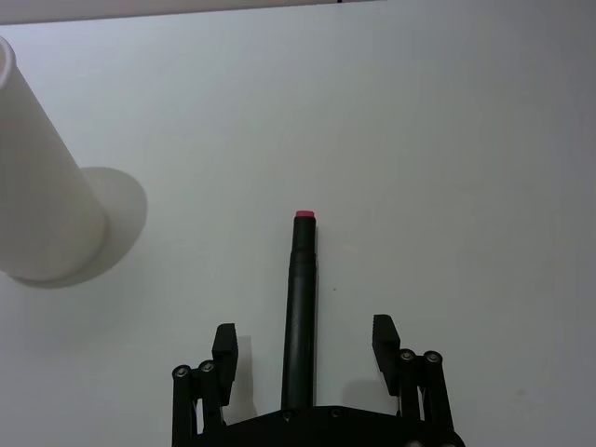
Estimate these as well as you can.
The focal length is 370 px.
How far away does the bench at (466, 140) sit from the point where this was shot (centimeters)?

30.1

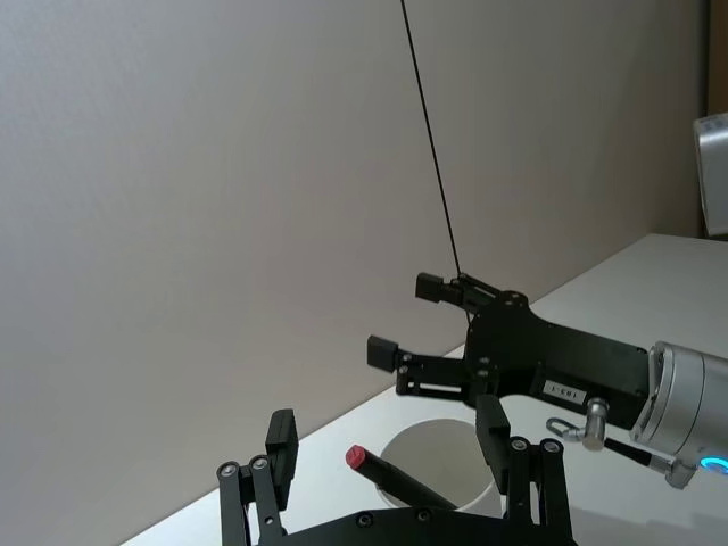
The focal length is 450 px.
How far away does the surface at (71, 438) sit from the point where this was shot (centimeters)?

40.0

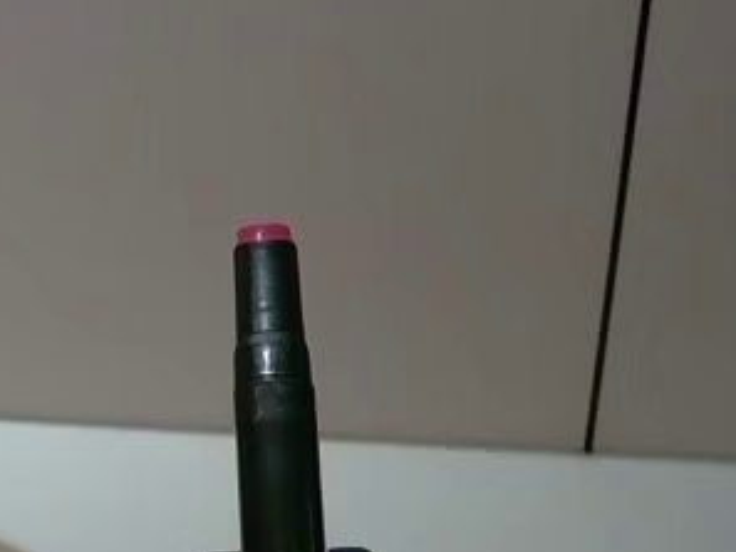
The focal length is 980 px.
How far away does the pen at (273, 417) sit from the point where this was shot (centimeters)?

17.2

